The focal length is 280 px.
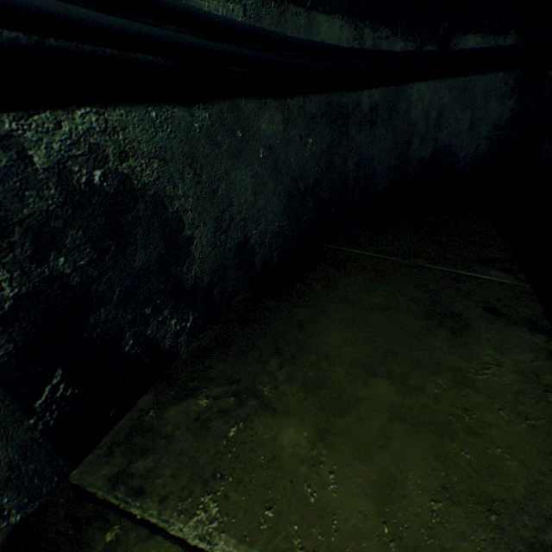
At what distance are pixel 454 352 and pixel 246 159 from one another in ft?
4.09

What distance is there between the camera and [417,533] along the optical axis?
596 mm

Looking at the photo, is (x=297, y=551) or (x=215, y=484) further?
(x=215, y=484)

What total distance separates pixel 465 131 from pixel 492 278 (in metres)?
2.59

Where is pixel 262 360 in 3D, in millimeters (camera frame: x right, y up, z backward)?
(-53, -331, -1087)

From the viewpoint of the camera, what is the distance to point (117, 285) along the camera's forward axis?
0.87 m

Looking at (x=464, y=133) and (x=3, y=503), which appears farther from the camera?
(x=464, y=133)

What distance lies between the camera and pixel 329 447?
2.53ft

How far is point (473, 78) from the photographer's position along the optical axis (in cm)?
284

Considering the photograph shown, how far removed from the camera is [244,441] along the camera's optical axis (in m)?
0.82

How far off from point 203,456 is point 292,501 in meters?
0.28

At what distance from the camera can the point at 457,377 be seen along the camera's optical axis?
91cm

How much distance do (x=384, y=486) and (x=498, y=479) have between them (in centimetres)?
27

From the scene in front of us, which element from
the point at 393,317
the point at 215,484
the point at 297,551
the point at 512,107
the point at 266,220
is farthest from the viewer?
the point at 512,107

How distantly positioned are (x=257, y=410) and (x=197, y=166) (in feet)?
3.14

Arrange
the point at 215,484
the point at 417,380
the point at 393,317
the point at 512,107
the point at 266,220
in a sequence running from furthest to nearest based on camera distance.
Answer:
the point at 512,107, the point at 266,220, the point at 393,317, the point at 417,380, the point at 215,484

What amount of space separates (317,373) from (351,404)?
0.53ft

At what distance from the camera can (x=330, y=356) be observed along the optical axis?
106cm

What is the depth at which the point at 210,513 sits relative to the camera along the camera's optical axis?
0.67 m

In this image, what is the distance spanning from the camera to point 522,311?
1.14 m

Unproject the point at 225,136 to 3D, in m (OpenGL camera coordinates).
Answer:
(-0.23, 0.63, -1.25)

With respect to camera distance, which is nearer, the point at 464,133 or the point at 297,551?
the point at 297,551

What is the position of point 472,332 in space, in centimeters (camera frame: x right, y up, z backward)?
(77, -22, -108)
